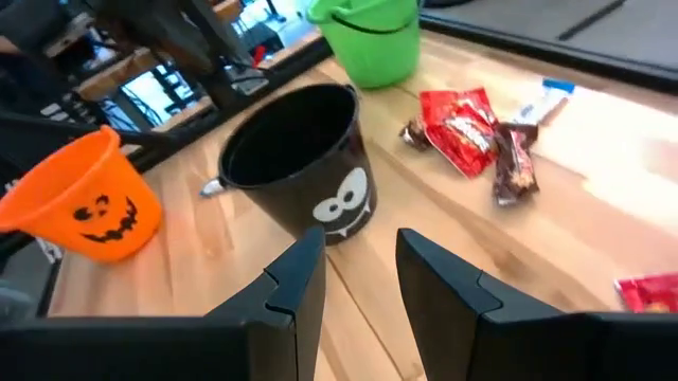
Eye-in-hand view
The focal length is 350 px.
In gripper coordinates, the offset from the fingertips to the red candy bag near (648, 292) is 194 millimetres to the right, 88 millimetres down and 91 millimetres forward.
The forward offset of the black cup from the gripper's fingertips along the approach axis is 304 millimetres.
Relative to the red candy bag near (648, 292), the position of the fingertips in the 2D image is higher.
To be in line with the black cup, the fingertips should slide 64 millimetres to the left.
